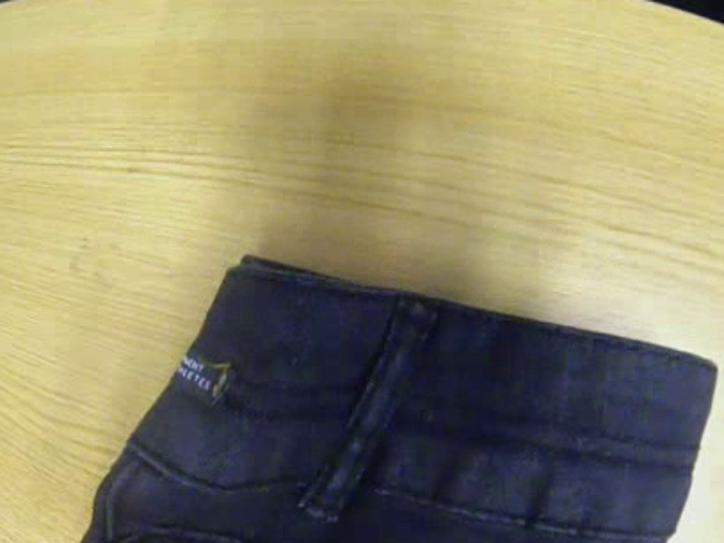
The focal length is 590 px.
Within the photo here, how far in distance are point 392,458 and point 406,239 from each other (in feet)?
0.264

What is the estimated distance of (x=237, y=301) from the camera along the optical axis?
191mm

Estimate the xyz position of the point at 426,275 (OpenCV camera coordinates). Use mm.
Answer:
(22, 1, 195)

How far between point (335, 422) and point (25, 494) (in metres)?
0.155

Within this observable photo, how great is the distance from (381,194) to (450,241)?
0.100ft

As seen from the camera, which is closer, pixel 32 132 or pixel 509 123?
pixel 509 123

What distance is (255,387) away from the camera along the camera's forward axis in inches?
7.02

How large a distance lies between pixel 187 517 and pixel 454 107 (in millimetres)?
186

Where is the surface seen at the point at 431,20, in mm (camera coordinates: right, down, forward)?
(40, -112, 215)

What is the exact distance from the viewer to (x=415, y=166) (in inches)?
8.03

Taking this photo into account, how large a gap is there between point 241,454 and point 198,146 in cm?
13.6

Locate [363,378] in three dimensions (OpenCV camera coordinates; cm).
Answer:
(0.2, 3.7, 17.7)

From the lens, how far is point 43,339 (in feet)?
0.714

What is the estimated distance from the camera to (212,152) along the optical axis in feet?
0.720

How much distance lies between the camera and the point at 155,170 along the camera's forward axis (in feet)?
0.729

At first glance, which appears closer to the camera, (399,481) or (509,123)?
(399,481)

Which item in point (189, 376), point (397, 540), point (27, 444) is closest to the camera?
point (397, 540)

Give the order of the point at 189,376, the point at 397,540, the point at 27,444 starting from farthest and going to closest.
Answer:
1. the point at 27,444
2. the point at 189,376
3. the point at 397,540

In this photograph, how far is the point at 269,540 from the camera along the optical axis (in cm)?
16.2

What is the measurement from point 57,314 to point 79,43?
15.9cm

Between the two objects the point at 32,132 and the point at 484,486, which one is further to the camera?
the point at 32,132

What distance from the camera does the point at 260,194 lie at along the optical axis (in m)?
0.212

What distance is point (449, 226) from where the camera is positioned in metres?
0.197
